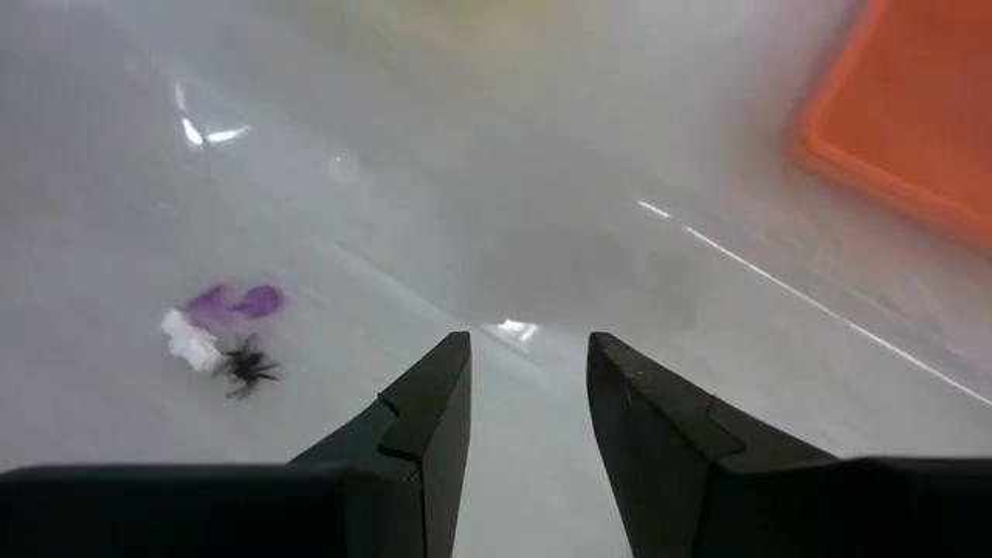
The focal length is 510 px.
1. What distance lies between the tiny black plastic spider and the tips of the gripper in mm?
189 millimetres
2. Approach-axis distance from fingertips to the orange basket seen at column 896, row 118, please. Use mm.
107 millimetres
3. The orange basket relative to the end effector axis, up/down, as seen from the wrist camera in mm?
Up 45 millimetres
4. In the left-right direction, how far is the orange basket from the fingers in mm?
Right 145 millimetres
